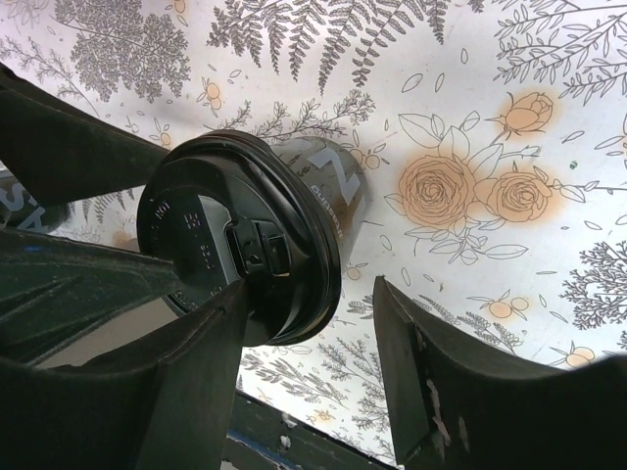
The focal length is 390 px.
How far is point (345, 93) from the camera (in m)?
0.209
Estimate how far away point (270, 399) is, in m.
0.352
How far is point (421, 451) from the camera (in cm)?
8.4
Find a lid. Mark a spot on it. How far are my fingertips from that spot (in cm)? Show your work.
Where the fingertips would meet: pixel (310, 288), depth ≈ 14.9 cm
Lid: pixel (225, 211), depth ≈ 14.1 cm
Ahead = object depth - fingertip depth = 14.1 - 14.9 = -0.8 cm
Right of the fingertips ≈ -3.1 cm
Down from the fingertips ≈ -2.9 cm
Straight-line distance = sqrt(ahead^2 + right^2 + down^2) = sqrt((-0.8)^2 + (-3.1)^2 + (-2.9)^2) = 4.3 cm
